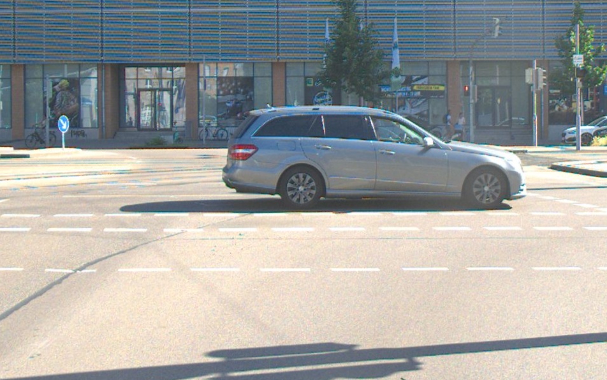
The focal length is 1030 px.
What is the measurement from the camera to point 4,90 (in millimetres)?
63729

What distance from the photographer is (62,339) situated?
7.10 metres

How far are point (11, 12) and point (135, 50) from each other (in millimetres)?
7888

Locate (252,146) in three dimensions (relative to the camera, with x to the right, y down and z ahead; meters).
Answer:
(-0.76, -0.63, 15.57)

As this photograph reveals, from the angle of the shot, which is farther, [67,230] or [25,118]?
[25,118]

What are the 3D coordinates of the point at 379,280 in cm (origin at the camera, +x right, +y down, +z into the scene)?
(70, 79, 956)

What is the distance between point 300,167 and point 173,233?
3392 millimetres

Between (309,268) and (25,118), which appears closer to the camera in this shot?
(309,268)

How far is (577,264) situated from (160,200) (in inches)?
329

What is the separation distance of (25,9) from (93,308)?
57909 mm

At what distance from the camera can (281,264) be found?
34.3 feet

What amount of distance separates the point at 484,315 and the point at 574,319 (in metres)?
0.69

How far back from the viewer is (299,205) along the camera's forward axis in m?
15.9

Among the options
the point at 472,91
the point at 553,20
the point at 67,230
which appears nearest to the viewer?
the point at 67,230

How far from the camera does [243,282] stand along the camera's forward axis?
947cm

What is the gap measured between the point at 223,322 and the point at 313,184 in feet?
26.6

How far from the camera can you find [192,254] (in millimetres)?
11061

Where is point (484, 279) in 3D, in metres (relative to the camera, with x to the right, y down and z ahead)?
(1.71, 0.80, 9.77)

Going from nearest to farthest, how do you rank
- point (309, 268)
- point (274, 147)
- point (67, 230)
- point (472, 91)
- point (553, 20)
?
point (309, 268)
point (67, 230)
point (274, 147)
point (472, 91)
point (553, 20)

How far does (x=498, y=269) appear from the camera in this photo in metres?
10.3

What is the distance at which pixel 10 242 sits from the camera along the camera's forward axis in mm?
11728

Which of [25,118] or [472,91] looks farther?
[25,118]

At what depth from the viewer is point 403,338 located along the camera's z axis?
7.25 metres
